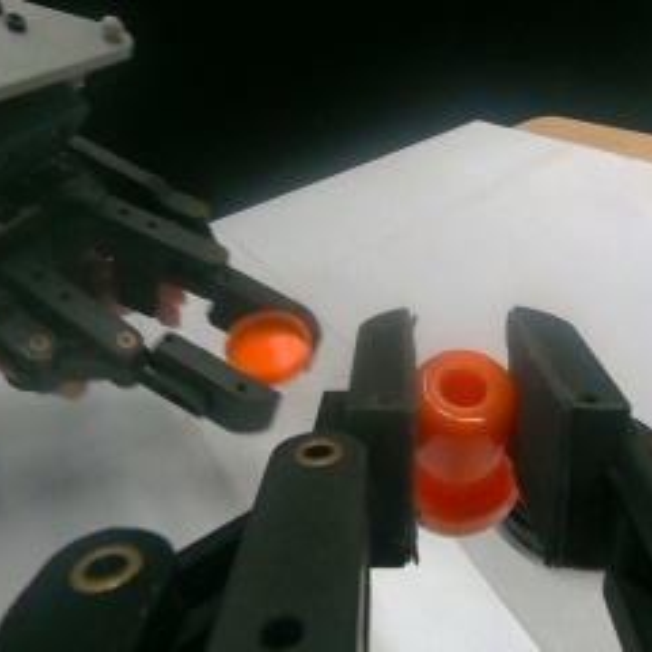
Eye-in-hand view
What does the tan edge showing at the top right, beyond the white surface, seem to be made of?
It seems to be made of wood.
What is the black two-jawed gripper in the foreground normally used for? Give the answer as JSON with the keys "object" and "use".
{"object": "black two-jawed gripper", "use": "grasping and holding objects"}
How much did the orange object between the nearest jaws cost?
I can't tell its price from the photo.
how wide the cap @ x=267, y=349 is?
The cap @ x=267, y=349 is approximately 2.7 centimetres in width.
